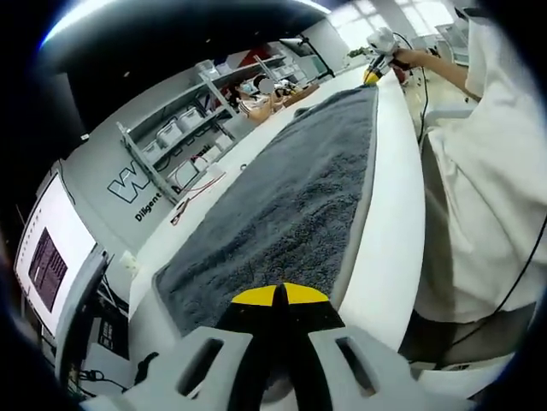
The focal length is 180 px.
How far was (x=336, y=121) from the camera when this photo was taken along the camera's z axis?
33.2 centimetres

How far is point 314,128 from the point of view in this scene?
1.229 feet

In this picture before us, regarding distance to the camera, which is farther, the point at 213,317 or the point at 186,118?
the point at 186,118

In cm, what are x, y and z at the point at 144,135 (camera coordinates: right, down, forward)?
(-200.8, -104.5, 203.0)

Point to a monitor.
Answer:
(47, 261)

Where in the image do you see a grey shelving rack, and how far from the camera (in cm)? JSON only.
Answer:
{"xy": [175, 137], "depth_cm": 193.0}

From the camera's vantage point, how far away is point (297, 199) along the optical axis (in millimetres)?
197

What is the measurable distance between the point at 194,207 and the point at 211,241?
350 mm

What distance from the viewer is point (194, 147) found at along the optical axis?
268.2 centimetres

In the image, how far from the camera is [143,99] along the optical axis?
6.520ft

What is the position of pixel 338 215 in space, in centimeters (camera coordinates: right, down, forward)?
(5.0, 0.8, 14.2)

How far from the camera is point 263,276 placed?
0.14 meters

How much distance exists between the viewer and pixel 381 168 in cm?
15.8

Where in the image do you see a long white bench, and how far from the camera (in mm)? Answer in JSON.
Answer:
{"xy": [393, 231], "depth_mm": 105}

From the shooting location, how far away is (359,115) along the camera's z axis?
0.29 meters

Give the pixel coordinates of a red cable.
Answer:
(192, 199)

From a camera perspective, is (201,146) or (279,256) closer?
(279,256)

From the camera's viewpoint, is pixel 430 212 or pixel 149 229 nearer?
pixel 430 212

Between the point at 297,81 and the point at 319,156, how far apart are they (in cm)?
484.4

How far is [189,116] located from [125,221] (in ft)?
5.65

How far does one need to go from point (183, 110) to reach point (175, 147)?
70.4cm
